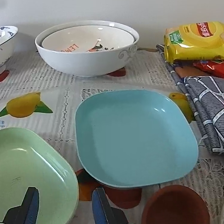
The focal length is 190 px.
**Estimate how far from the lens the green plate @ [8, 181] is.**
approx. 0.171 m

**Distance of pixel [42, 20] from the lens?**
approx. 0.405 m

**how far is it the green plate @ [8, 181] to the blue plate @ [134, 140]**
approx. 0.162 m

